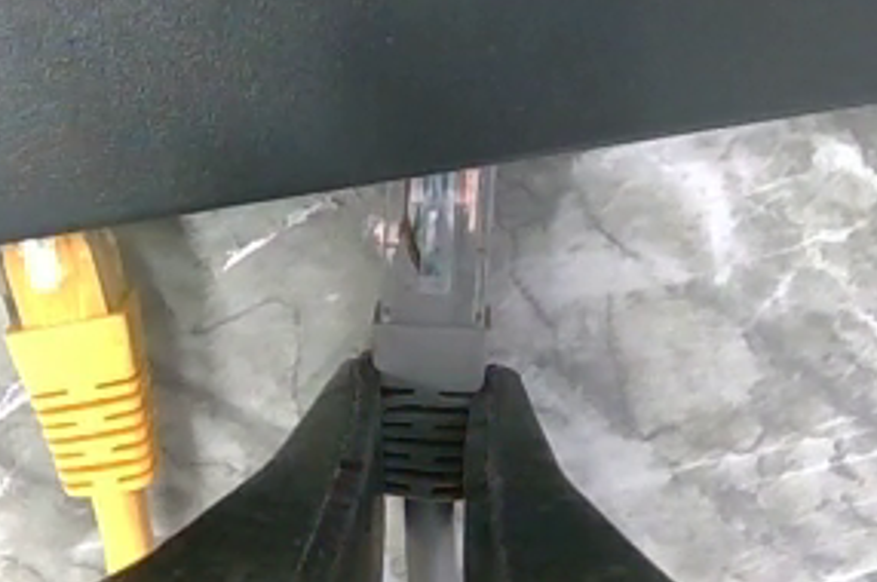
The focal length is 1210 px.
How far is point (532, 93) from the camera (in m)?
0.12
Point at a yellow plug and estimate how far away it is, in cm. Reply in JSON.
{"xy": [68, 298], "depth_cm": 12.8}
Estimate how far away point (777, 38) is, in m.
0.12
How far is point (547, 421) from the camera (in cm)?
15.9
